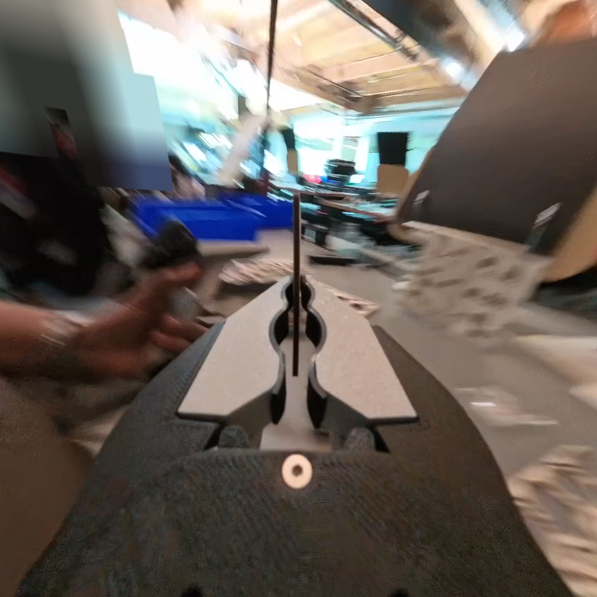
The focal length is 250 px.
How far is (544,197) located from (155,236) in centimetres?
59.2

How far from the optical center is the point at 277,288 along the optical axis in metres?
0.117

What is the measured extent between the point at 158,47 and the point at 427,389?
6962 mm

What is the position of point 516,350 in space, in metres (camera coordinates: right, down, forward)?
(0.366, 0.087, 0.421)

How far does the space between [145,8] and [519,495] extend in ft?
23.445

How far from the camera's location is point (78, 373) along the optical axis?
0.231 meters

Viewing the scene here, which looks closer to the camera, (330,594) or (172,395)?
(330,594)

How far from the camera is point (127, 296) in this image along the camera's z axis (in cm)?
27.8

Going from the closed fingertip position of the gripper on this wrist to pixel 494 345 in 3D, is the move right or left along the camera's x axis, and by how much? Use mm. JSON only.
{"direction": "right", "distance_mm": 333}

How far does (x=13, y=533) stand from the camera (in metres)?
0.142

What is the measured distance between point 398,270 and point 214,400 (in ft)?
2.500

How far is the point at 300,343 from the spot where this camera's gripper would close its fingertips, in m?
0.240

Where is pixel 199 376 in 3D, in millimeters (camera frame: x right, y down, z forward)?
(-29, 23, 74)

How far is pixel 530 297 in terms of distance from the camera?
4.787 ft

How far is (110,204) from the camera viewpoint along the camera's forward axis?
908mm

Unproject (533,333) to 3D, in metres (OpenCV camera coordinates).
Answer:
(0.451, 0.068, 0.480)

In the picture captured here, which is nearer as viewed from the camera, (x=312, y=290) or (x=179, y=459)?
(x=179, y=459)

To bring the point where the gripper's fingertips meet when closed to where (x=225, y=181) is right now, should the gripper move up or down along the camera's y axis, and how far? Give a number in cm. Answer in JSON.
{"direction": "up", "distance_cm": 60.9}

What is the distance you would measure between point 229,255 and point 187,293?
0.060 metres

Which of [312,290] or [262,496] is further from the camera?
[312,290]

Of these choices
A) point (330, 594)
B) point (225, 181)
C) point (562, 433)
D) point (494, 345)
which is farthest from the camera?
point (225, 181)

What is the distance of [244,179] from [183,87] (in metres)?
5.111

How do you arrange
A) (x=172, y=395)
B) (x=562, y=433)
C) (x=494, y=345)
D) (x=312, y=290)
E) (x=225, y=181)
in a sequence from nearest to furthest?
(x=172, y=395)
(x=312, y=290)
(x=562, y=433)
(x=494, y=345)
(x=225, y=181)

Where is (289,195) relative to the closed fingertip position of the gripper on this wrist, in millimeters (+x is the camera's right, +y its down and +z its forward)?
(-100, -1110, 2579)

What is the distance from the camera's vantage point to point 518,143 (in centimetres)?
45.8

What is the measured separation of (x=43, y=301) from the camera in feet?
2.863

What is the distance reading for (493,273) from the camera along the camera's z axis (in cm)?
42.4
